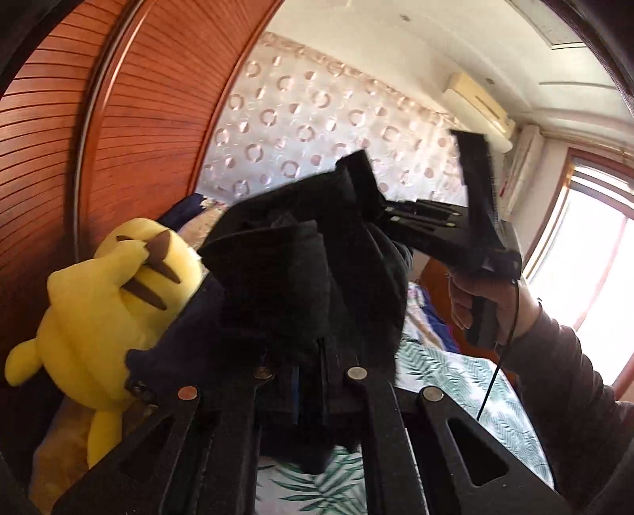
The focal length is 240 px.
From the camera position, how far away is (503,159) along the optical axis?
165.2cm

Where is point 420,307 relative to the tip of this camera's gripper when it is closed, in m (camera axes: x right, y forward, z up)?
(0.594, 1.099, -0.179)

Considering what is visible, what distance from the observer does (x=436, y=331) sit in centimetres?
106.0

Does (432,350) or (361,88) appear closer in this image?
(432,350)

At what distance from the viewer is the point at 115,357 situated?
186 mm

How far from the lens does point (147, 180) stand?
1.870 ft

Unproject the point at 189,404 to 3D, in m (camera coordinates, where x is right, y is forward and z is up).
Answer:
(-0.036, 0.059, -0.041)

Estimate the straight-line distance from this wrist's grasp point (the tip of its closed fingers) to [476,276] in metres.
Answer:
0.173

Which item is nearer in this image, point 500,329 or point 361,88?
point 500,329

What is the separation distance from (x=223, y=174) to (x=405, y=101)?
61.50 inches

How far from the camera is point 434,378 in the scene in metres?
0.351

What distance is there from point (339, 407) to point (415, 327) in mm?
1069

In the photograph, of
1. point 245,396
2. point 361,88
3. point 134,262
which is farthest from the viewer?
point 361,88

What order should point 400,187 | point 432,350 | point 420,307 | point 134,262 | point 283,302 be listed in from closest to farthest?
point 283,302, point 134,262, point 432,350, point 420,307, point 400,187

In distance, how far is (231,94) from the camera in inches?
56.99

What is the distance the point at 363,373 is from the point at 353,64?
6.812 feet

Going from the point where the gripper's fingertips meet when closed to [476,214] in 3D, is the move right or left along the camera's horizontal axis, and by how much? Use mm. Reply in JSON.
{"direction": "right", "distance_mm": 138}

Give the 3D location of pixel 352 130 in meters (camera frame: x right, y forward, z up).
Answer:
(0.311, 1.623, 1.034)

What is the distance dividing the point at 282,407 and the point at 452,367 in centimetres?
46.7

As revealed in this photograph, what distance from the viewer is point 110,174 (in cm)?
39.5

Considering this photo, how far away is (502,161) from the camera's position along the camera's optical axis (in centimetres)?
165.7

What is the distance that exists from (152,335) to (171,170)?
26.67 inches

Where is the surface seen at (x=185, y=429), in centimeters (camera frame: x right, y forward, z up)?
(-3.4, 4.9, -4.3)

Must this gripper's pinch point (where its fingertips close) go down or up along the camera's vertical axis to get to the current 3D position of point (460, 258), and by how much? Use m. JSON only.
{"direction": "up", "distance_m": 0.042}

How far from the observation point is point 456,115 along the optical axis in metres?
1.508

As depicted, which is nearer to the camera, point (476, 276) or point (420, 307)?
point (476, 276)

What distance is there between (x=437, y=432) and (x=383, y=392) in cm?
2.2
